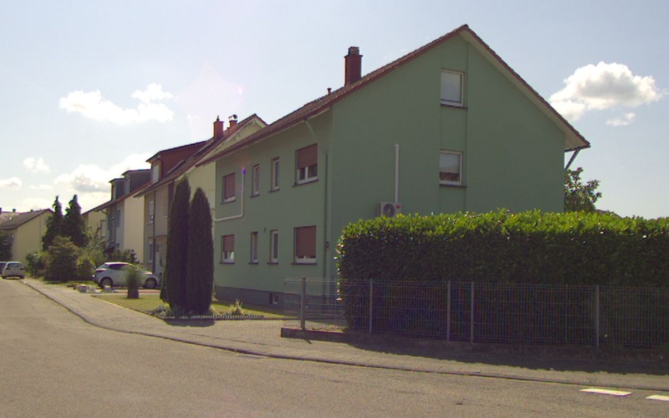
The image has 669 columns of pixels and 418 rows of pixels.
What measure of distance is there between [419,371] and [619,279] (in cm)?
482

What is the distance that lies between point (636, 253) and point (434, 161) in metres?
11.8

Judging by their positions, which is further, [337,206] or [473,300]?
[337,206]

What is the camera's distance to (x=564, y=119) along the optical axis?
26.5 metres

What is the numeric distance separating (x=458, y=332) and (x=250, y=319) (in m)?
5.73

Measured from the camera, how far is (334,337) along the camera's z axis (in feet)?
43.6

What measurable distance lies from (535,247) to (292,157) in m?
13.0

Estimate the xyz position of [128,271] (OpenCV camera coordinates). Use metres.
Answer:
(-8.69, 2.51, 26.99)

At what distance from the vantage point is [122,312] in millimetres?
17508

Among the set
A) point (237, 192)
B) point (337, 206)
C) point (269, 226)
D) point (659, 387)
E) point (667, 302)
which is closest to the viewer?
point (659, 387)

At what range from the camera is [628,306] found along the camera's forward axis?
1246 cm

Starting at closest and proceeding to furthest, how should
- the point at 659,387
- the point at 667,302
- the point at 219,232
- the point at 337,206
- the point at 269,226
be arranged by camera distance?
1. the point at 659,387
2. the point at 667,302
3. the point at 337,206
4. the point at 269,226
5. the point at 219,232

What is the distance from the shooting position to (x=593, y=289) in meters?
12.5

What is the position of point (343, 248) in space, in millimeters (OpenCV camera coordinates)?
(172, 819, 14100)

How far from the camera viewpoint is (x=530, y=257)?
1262 cm

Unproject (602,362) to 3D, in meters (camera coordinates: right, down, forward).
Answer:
(4.30, 2.41, 11.32)

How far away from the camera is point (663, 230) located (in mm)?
12665

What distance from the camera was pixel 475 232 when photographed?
12803mm

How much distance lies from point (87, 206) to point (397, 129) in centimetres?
5251

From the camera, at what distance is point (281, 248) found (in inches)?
970

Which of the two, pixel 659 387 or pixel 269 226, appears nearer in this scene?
pixel 659 387

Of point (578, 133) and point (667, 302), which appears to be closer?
point (667, 302)

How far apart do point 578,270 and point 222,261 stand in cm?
2016
